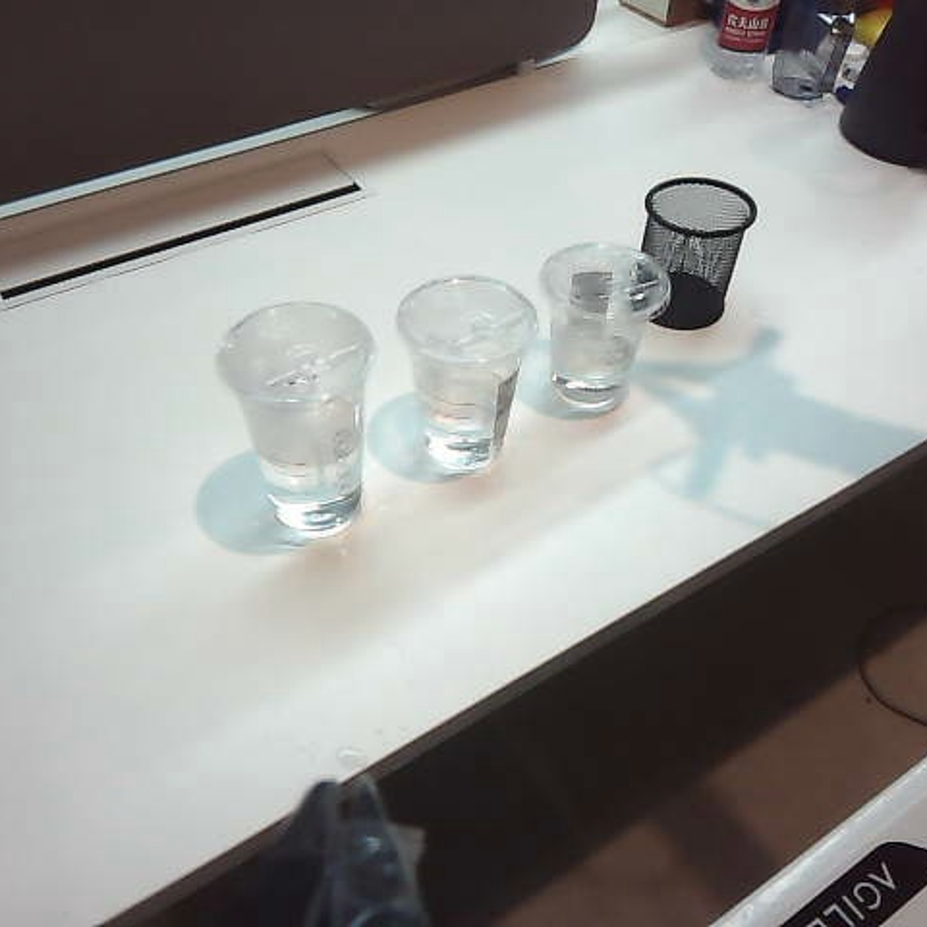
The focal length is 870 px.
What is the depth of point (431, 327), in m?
0.601
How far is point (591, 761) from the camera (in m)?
1.426
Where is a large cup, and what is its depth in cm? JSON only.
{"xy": [294, 358], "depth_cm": 53.8}
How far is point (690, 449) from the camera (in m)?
0.685
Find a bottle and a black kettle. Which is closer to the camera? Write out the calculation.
Bottle: at (742, 47), depth: about 109.8 cm
Black kettle: at (908, 114), depth: about 93.9 cm
Comparison: 93.9 < 109.8
Answer: black kettle
